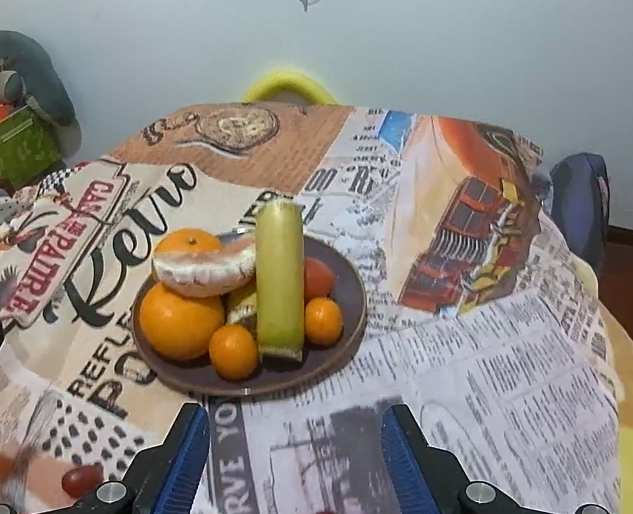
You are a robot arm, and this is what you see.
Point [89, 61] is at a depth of 126.5 centimeters.
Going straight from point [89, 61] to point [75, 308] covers 138.9 centimeters.
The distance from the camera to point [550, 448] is 22.6 centimeters.
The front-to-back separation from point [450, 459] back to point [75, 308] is 25.4 centimeters.
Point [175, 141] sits 57.1 centimeters from the camera.
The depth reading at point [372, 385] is 27.7 centimeters.
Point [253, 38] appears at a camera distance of 122.1 centimeters.
